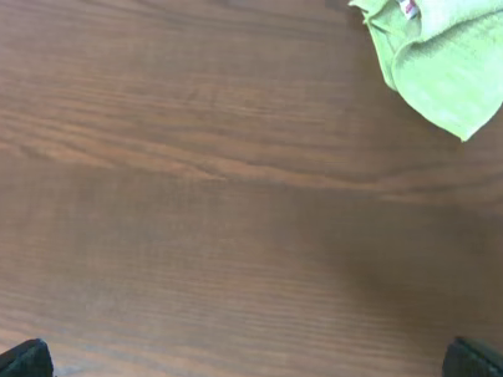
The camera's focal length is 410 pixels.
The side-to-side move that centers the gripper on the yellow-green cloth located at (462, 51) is 20.8 cm to the right.
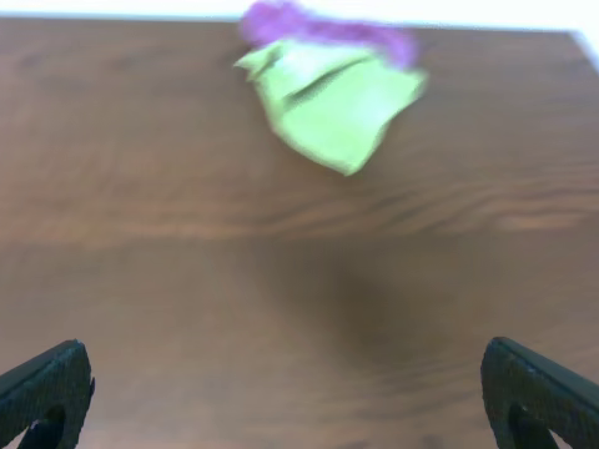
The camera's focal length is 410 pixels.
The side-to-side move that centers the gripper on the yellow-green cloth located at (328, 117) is 5.0 cm to the right.
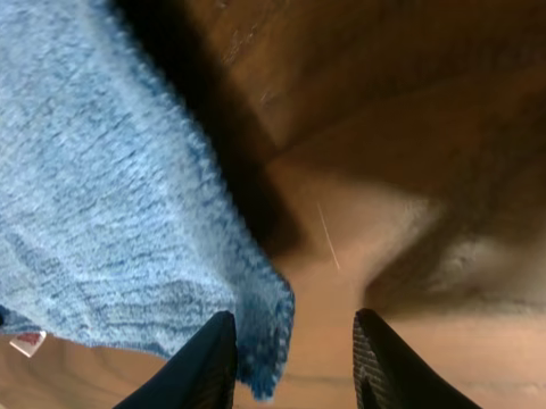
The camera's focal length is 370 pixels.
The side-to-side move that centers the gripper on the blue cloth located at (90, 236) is 7.9 cm to the left.
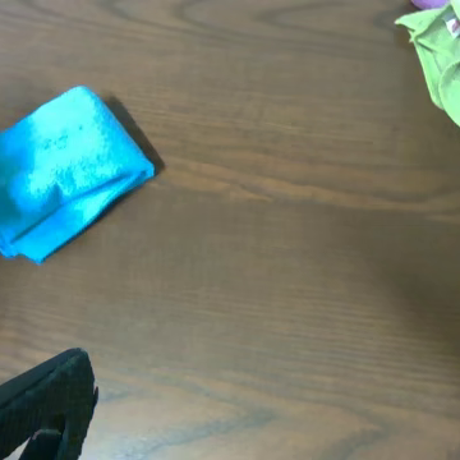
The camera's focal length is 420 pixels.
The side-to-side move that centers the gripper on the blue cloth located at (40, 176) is 20.7 cm to the left.
